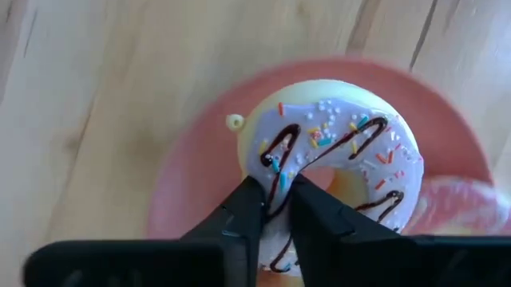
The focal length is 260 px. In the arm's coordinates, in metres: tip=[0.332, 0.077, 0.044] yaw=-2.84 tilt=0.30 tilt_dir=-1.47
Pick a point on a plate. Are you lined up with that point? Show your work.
Plate: at (192, 199)
Going straight down, the gripper lands at: (278, 187)
Gap right in the image ≈ -0.045 m
Gap up in the image ≈ -0.019 m
Image right, in the arm's axes = (cos(yaw), sin(yaw)) = (cos(-2.84), sin(-2.84)) = (-0.955, -0.297)
Image up, in the arm's axes = (-sin(yaw), cos(yaw)) = (0.297, -0.955)
Move = gap right * image right + gap up * image up = -0.045 * (-0.955, -0.297) + (-0.019) * (0.297, -0.955) = (0.037, 0.032) m
Target = tip + move = (0.332, 0.077) + (0.037, 0.032) = (0.369, 0.109) m
Length of the move = sqrt(0.037^2 + 0.032^2) = 0.049 m
Lined up (within 0.02 m)? 0.049 >= 0.02, so no
